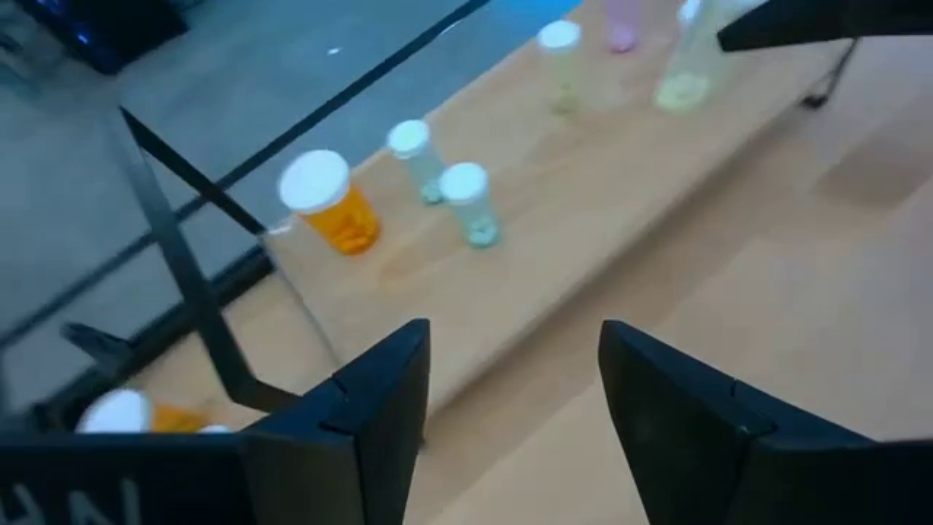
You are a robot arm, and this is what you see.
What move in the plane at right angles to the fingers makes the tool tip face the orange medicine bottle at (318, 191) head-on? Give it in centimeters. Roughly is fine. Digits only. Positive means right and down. -10, 0
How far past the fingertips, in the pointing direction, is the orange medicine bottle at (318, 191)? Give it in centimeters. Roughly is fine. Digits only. 19
